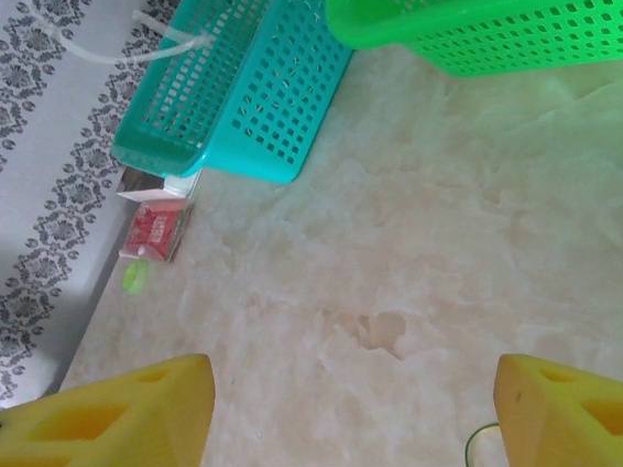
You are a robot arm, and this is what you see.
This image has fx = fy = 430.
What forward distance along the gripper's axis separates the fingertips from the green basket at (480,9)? 14 centimeters
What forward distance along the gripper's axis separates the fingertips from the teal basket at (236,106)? 26 centimeters
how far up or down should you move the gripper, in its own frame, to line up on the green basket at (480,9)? 7 centimeters up
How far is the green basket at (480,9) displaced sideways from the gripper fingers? 6 centimeters to the right
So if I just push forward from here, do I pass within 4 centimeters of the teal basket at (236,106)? No
